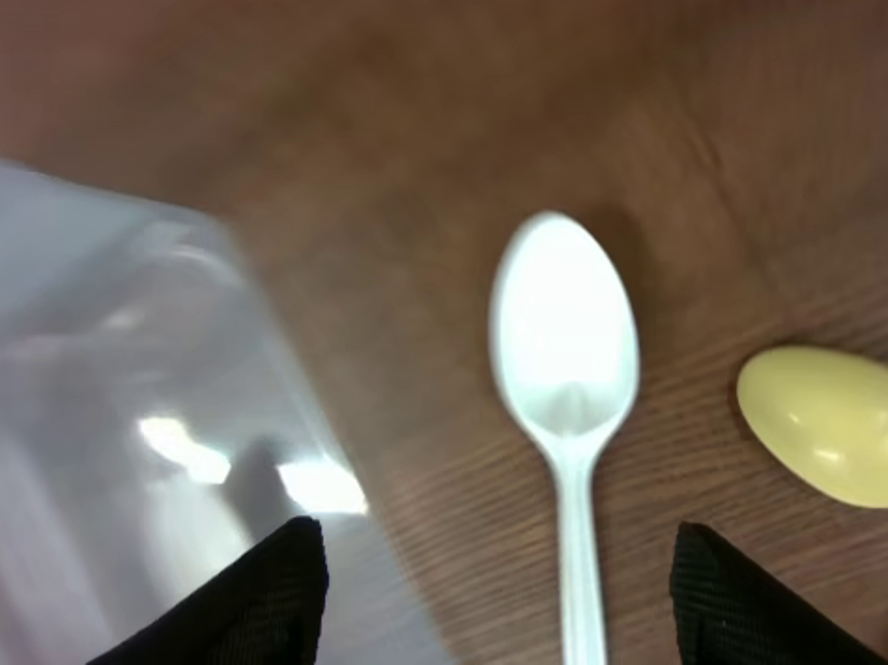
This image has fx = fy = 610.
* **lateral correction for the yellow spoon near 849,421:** right
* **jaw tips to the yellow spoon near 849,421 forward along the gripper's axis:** 5.1 centimeters
